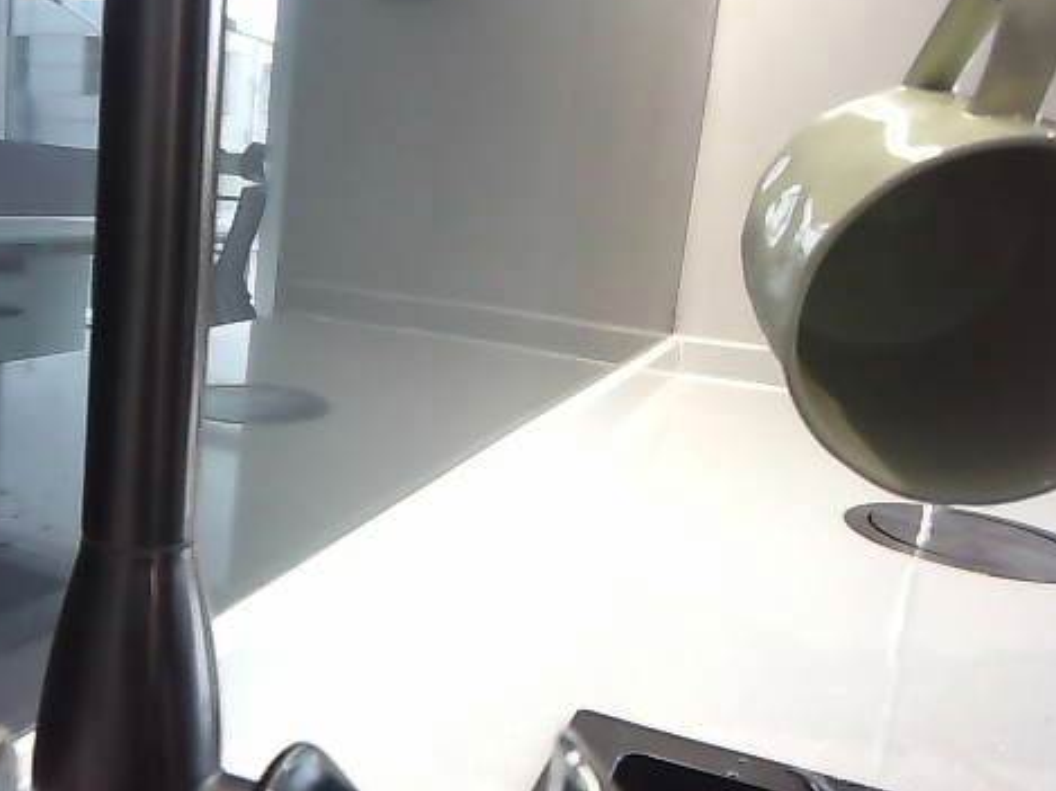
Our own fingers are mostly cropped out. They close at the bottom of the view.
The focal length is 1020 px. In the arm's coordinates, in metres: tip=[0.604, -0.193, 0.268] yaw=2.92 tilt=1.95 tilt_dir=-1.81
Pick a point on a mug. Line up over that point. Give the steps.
Mug: pixel (908, 242)
Where the gripper would land: below the image
Offset right in the image ≈ 0.166 m
Offset up in the image ≈ 0.215 m
Image right, in the arm's axes = (cos(yaw), sin(yaw)) = (cos(2.92), sin(2.92)) = (-0.976, 0.220)
Image up, in the arm's axes = (-sin(yaw), cos(yaw)) = (-0.220, -0.976)
Move = offset right × image right + offset up × image up = 0.166 × (-0.976, 0.220) + 0.215 × (-0.220, -0.976) = (-0.209, -0.173) m
New position = tip + move = (0.604, -0.193) + (-0.209, -0.173) = (0.395, -0.366) m
Distance to move = √((-0.209)² + (-0.173)²) = 0.271 m
Already lined up (within 0.02 m)? 0.271 ≥ 0.02, so no
